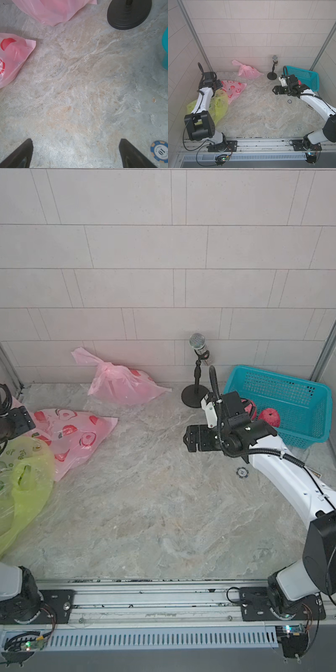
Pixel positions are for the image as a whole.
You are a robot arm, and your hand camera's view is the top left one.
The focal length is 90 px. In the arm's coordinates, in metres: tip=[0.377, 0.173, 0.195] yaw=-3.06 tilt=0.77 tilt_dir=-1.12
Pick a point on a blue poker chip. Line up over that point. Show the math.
Blue poker chip: pixel (162, 151)
Spot straight below the gripper: (98, 123)
Gap right in the picture ≈ 0.136 m
Gap up in the picture ≈ -0.049 m
Picture right, in the arm's axes = (cos(yaw), sin(yaw)) = (cos(-3.06), sin(-3.06)) = (-0.997, -0.082)
Picture up, in the arm's axes = (-sin(yaw), cos(yaw)) = (0.082, -0.997)
Move = gap right × picture right + gap up × picture up = 0.136 × (-0.997, -0.082) + (-0.049) × (0.082, -0.997) = (-0.140, 0.038) m
New position = tip + move = (0.377, 0.173) + (-0.140, 0.038) = (0.237, 0.211) m
Distance to move = √((-0.140)² + 0.038²) = 0.145 m
Lined up to begin with (within 0.02 m)? 0.145 ≥ 0.02, so no
